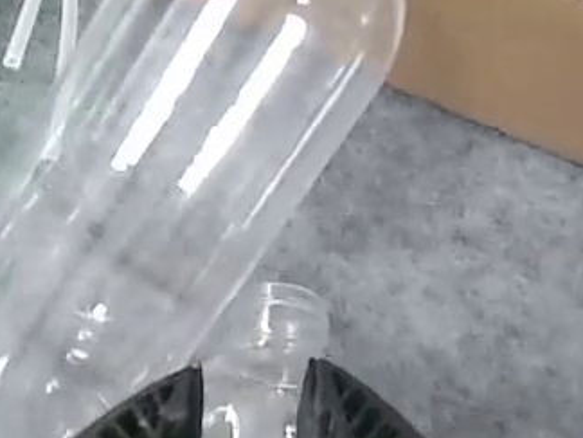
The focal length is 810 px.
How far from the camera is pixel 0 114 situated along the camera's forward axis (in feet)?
0.573

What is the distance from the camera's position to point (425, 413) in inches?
6.16

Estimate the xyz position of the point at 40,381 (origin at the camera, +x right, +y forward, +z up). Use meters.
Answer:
(-0.048, 0.154, -0.031)

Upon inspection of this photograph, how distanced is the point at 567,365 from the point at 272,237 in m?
0.064

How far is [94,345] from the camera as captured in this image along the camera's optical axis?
15.6 centimetres

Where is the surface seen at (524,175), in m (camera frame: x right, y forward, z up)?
(0.048, 0.170, 0.009)

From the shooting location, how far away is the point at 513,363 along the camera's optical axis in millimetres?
160

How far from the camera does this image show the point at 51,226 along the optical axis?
0.162 meters

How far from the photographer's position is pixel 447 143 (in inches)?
6.75

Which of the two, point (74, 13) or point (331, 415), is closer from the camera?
point (331, 415)

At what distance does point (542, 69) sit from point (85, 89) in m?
0.092

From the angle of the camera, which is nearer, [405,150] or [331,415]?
[331,415]

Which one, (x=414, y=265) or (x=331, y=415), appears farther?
(x=414, y=265)

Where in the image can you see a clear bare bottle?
[274, 381]

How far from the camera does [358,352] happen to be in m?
0.159

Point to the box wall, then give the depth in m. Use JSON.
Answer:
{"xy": [556, 38], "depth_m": 0.148}

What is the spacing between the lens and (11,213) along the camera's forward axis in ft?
0.544

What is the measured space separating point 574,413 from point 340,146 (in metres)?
0.071

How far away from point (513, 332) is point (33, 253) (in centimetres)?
9.7
